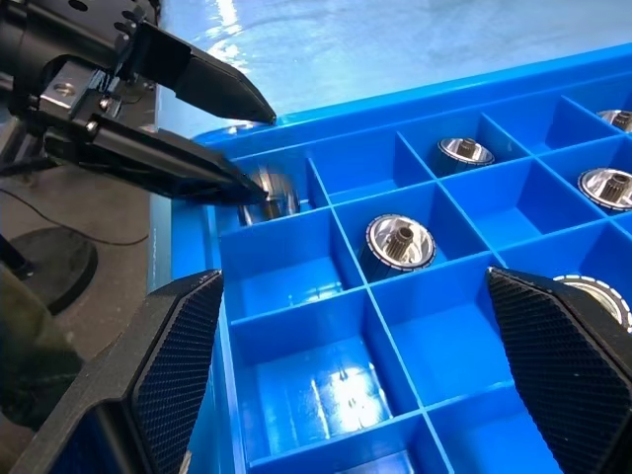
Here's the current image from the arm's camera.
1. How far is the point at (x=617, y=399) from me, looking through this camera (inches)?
The depth is 2.5 inches.
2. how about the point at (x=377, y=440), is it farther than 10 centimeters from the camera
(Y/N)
Y
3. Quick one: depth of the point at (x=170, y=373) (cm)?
Approximately 7.0 centimeters.
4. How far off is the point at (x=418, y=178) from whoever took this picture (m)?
That's 0.213 meters.
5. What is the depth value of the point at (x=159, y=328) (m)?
It's about 0.070 meters away.
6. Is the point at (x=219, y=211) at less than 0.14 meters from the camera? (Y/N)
N
